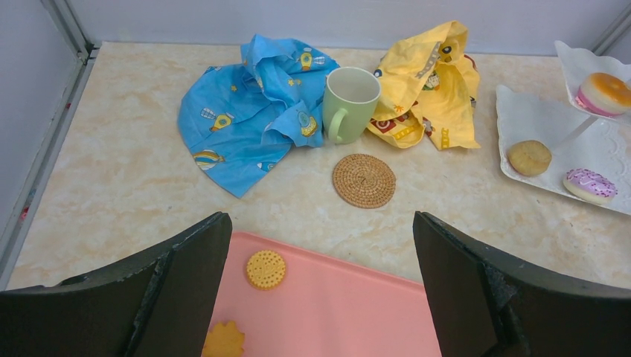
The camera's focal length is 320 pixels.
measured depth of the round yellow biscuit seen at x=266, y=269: 38.8 centimeters.
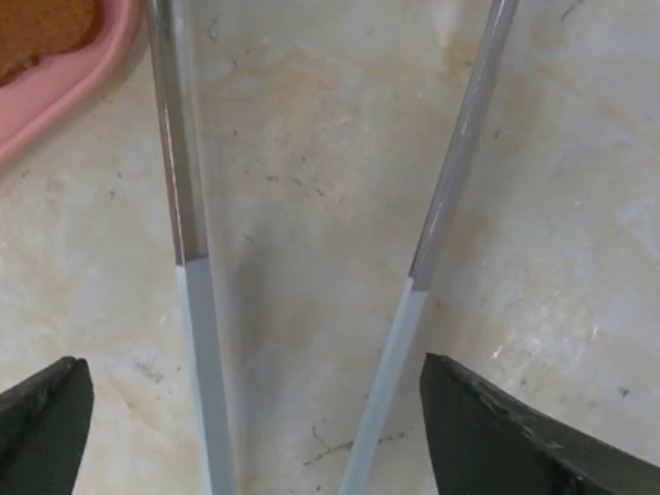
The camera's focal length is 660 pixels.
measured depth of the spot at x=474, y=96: 18.9 centimeters.
